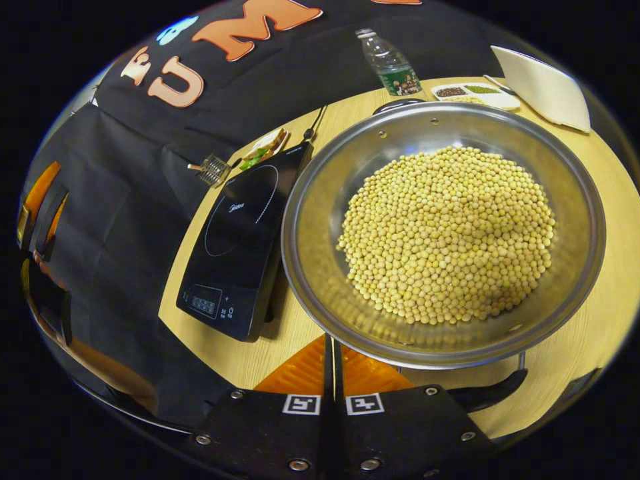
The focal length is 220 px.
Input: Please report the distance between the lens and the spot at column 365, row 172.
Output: 22.4 cm
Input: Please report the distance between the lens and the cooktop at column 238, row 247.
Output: 25.7 cm
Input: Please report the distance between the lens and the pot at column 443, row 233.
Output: 15.2 cm
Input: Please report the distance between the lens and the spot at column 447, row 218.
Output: 15.5 cm
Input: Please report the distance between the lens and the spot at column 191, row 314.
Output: 24.5 cm
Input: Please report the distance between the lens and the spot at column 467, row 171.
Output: 15.8 cm
